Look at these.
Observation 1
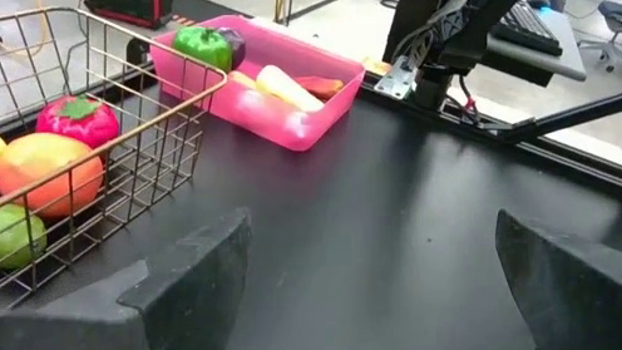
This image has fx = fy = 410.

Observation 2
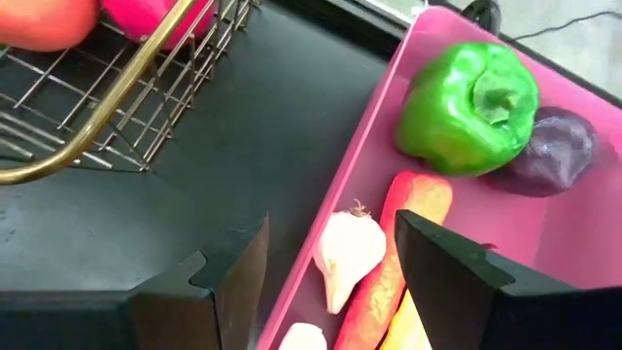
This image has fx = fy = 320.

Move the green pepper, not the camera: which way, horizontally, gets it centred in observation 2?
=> left
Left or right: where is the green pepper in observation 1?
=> left
